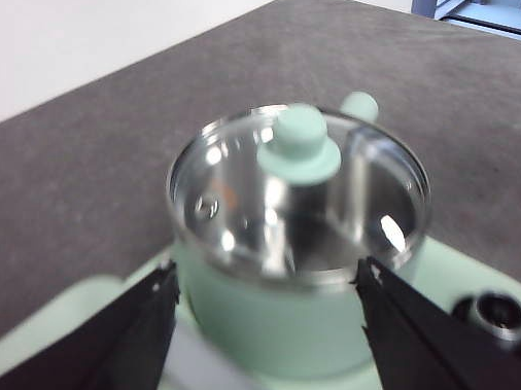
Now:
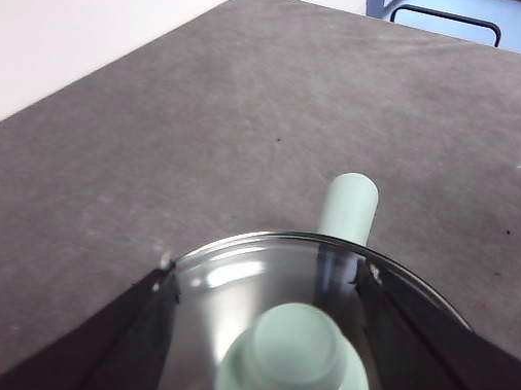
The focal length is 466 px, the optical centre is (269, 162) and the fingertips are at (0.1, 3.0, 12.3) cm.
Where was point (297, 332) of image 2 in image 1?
[301, 118]
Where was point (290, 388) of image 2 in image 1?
[297, 141]
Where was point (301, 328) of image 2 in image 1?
[304, 118]
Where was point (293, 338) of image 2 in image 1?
[300, 120]
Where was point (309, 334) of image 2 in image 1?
[309, 120]
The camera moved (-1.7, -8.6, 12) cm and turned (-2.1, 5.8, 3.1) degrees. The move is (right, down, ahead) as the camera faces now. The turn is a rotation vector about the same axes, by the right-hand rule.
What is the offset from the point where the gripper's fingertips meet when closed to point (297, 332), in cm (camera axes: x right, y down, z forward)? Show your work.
Match in image 1: (301, 118)
Lens distortion: small
Without the rotation = (301, 118) rotated by (2.1, -5.8, -3.1) degrees = (251, 100)
Shift in y = 100 - 332 = -232 px
Pixels from centre = 100 - 162 = -62 px
Depth = (focal length * move down - pixels from centre * move ahead) / shift = (466 * (-8.6) - (-62) * 12) / (-232) = (-4007.6 - (-744)) / (-232) = -3263.6 / (-232) = 14.1 cm
Right of the camera = (x - centre x) * depth / focal length = (297 - 269) * 14.1 / 466 = 0.8 cm
Down from the camera = (y - centre y) * depth / focal length = (332 - 162) * 14.1 / 466 = 5.1 cm
From the fingertips = (right, down, depth) - fingertips = (0.8, 5.1, 14.1) - (0.1, 3.0, 12.3) = (0.7, 2.1, 1.8) cm
Would closing now pinch that exact spot? no
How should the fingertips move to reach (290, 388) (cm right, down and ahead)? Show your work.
Match in image 1: (297, 141)
Lens distortion: small
Without the rotation = (297, 141) rotated by (2.1, -5.8, -3.1) degrees = (248, 124)
Shift in y = 124 - 388 = -264 px
Pixels from centre = 124 - 162 = -38 px
Depth = (focal length * move down - pixels from centre * move ahead) / shift = (466 * (-8.6) - (-38) * 12) / (-264) = (-4007.6 - (-456)) / (-264) = -3551.6 / (-264) = 13.5 cm
Right of the camera = (x - centre x) * depth / focal length = (290 - 269) * 13.5 / 466 = 0.6 cm
Down from the camera = (y - centre y) * depth / focal length = (388 - 162) * 13.5 / 466 = 6.5 cm
From the fingertips = (right, down, depth) - fingertips = (0.6, 6.5, 13.5) - (0.1, 3.0, 12.3) = (0.5, 3.5, 1.2) cm
Would closing now pinch that exact spot? no
